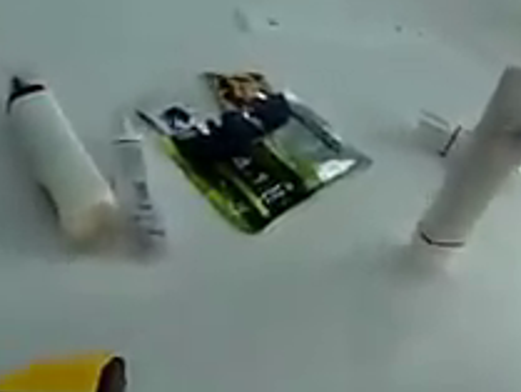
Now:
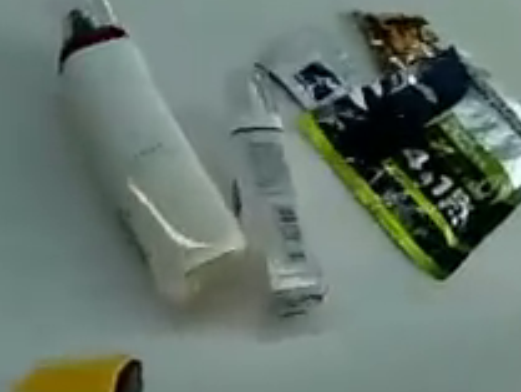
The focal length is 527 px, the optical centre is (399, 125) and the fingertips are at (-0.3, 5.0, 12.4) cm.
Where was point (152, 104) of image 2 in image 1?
[64, 129]
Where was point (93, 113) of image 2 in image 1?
[27, 131]
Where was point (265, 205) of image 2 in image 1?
[128, 184]
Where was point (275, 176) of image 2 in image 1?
[135, 166]
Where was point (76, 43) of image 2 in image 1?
[16, 94]
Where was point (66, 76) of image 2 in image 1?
[11, 113]
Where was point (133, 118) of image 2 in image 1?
[50, 131]
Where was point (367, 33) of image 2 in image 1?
[216, 87]
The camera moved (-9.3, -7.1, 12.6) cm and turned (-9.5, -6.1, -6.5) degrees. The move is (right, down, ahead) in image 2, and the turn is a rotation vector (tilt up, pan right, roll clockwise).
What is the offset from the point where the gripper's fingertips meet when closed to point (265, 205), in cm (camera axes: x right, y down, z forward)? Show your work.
In image 1: (128, 184)
Lens distortion: noticeable, but triangulation still works here
Corrected for the turn = (128, 184) rotated by (9.5, 6.1, 6.5) degrees = (196, 69)
Disparity in y = 69 - 205 = -136 px
Pixels from centre = 69 - 125 = -56 px
Depth = (focal length * move down - pixels from centre * move ahead) / disparity = (527 * (-7.1) - (-56) * 12.6) / (-136) = (-3741.7 - (-705.6)) / (-136) = -3036.1 / (-136) = 22.3 cm
Right of the camera: about -5.8 cm
Down from the camera: about 3.5 cm
Offset = (right, down, depth) - fingertips = (-5.8, 3.5, 22.3) - (-0.3, 5.0, 12.4) = (-5.5, -1.5, 9.9) cm
Is that point where the fingertips would close? no
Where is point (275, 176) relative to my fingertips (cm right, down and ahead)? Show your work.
In image 1: (135, 166)
Lens distortion: noticeable, but triangulation still works here
Corrected for the turn = (135, 166) rotated by (9.5, 6.1, 6.5) degrees = (203, 53)
Disparity in y = 53 - 176 = -123 px
Pixels from centre = 53 - 125 = -72 px
Depth = (focal length * move down - pixels from centre * move ahead) / disparity = (527 * (-7.1) - (-72) * 12.6) / (-123) = (-3741.7 - (-907.2)) / (-123) = -2834.5 / (-123) = 23.0 cm
Right of the camera = (x - centre x) * depth / focal length = (275 - 399) * 23.0 / 527 = -5.4 cm
Down from the camera = (y - centre y) * depth / focal length = (176 - 125) * 23.0 / 527 = 2.2 cm
Offset = (right, down, depth) - fingertips = (-5.4, 2.2, 23.0) - (-0.3, 5.0, 12.4) = (-5.1, -2.8, 10.6) cm
Is that point where the fingertips would close? no
